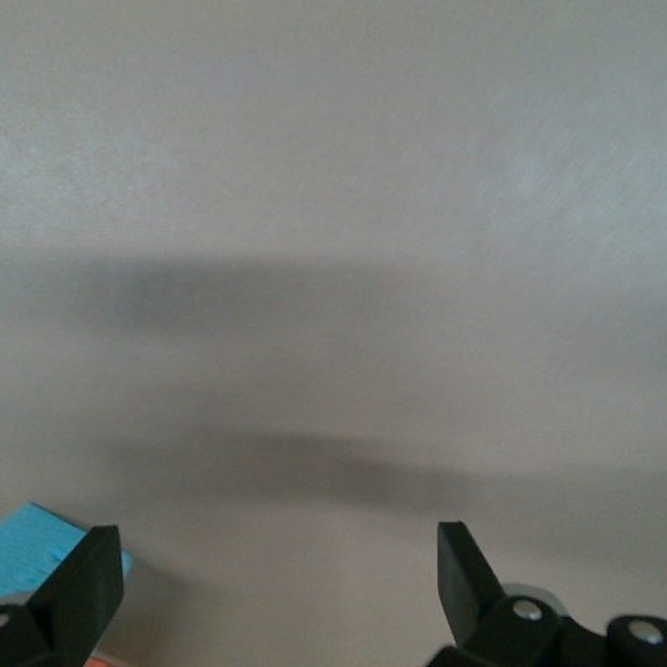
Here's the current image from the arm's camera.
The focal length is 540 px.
Question: what in-plane offset gets the end effector aligned with the blue block in the wrist cam view
Answer: 11.5 centimetres to the left; 4.0 centimetres down

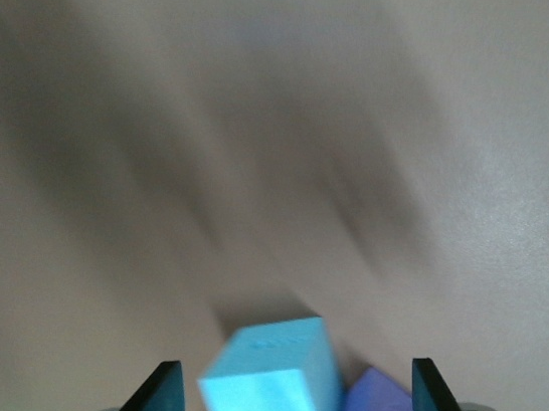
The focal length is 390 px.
Question: what in-plane offset gets the end effector aligned with the blue block located at [271, 390] in the wrist cam view
Answer: 1.6 centimetres to the left; 3.3 centimetres down

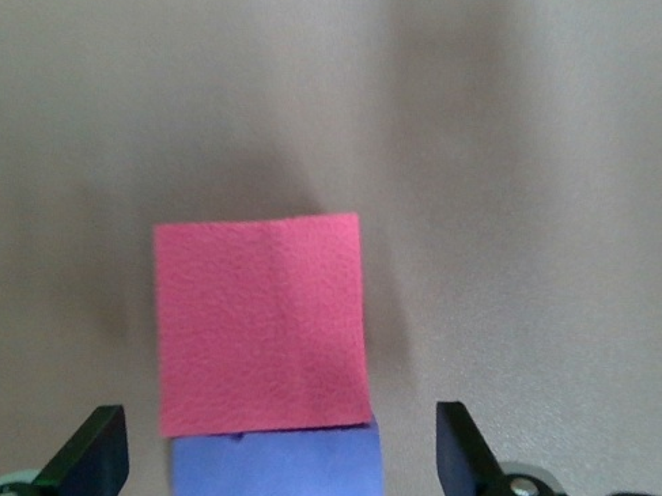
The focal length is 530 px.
Question: what in-plane offset gets the end effector aligned with the blue block in the wrist cam view
Answer: 0.8 centimetres to the right; 0.8 centimetres down

